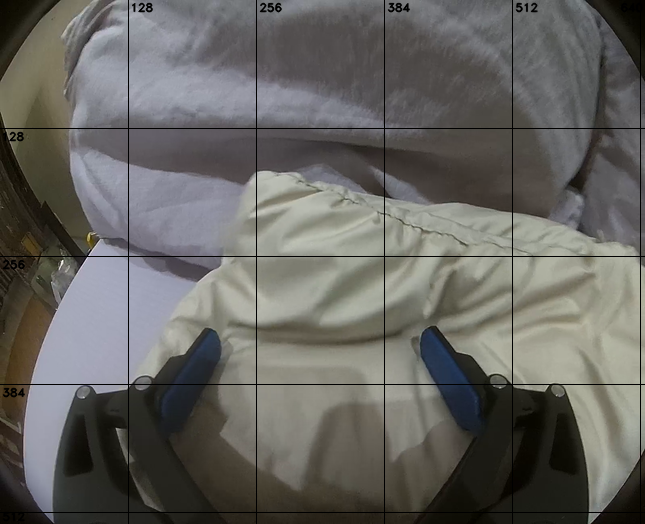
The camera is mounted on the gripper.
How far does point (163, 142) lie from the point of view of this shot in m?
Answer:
It's roughly 0.130 meters from the lens.
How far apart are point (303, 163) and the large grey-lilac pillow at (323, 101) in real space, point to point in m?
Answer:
Looks like 0.040 meters.
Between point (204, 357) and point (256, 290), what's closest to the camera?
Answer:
I'd say point (204, 357).
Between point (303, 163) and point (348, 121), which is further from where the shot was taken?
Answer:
Point (303, 163) is the farther one.
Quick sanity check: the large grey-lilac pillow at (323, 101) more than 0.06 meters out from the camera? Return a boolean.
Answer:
true
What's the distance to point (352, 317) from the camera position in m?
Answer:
Its depth is about 0.109 meters.
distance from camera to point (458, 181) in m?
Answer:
It's about 0.125 meters away.
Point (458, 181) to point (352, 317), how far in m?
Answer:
Approximately 0.101 meters.
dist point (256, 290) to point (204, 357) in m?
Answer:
That's roughly 0.040 meters.
